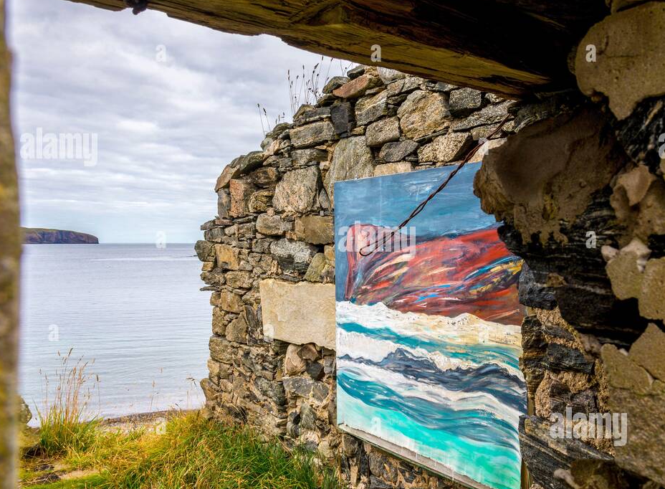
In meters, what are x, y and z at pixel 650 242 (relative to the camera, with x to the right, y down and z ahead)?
(0.70, 0.00, 1.09)

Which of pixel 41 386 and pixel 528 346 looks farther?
pixel 41 386

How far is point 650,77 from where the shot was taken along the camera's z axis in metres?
1.10

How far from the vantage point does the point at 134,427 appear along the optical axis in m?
5.90

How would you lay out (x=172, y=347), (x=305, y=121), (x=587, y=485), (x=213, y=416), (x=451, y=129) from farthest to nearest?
(x=172, y=347) > (x=213, y=416) > (x=305, y=121) > (x=451, y=129) > (x=587, y=485)

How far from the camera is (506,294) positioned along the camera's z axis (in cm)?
238

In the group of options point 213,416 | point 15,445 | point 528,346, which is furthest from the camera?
point 213,416

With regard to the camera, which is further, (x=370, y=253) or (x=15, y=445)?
(x=370, y=253)

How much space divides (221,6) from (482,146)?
155 centimetres

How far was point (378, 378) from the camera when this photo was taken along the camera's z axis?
10.4ft

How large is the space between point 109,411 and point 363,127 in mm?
6003

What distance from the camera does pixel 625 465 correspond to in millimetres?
1087

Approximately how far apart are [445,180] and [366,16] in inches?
55.5

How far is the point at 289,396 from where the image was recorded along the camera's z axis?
163 inches

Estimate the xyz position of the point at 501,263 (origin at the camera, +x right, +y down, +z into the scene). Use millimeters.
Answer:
(816, 91, 2427)

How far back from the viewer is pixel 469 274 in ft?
8.47

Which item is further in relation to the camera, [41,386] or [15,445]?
[41,386]

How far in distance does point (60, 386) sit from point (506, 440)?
480cm

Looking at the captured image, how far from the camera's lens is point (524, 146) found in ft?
5.18

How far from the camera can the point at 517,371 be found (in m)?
2.33

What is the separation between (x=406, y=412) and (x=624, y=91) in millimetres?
2256

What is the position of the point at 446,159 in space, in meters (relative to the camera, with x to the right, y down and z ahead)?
(0.62, -0.46, 2.78)

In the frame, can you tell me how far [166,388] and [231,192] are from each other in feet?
15.5
